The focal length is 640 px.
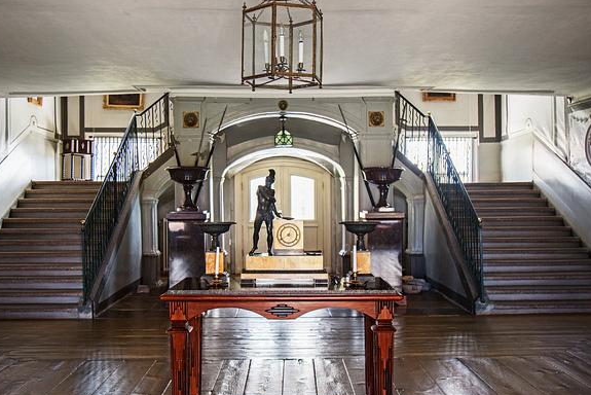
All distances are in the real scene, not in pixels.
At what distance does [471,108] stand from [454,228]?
18.0 ft

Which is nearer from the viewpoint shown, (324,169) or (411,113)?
(411,113)

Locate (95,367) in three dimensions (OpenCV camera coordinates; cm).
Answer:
(-171, 145, 541)

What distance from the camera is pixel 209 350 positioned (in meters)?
6.17

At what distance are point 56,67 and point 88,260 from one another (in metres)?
2.57

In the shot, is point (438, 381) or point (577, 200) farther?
point (577, 200)

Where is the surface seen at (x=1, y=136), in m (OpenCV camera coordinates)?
(-4.51, -0.94, 9.76)

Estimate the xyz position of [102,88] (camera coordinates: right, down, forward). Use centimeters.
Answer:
(-268, -150, 887)

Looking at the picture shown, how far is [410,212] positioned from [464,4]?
7.31 meters

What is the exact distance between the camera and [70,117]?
14.2 m

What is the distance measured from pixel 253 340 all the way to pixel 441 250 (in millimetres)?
4758

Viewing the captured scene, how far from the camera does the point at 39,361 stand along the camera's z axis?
563 centimetres

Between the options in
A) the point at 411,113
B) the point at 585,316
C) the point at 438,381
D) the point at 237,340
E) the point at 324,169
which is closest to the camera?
the point at 438,381

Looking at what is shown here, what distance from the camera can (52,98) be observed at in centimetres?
1248

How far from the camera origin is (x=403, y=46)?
6783mm

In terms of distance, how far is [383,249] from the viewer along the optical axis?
961 cm

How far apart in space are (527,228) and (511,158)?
3.08 metres

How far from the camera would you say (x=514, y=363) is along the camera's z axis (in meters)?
5.59

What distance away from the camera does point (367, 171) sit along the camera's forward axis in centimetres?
934

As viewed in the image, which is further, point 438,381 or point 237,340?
point 237,340

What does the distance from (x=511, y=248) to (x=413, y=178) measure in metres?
2.24

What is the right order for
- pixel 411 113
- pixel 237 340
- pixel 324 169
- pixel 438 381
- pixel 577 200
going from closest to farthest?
pixel 438 381 → pixel 237 340 → pixel 577 200 → pixel 411 113 → pixel 324 169

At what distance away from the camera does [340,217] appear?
14338 millimetres
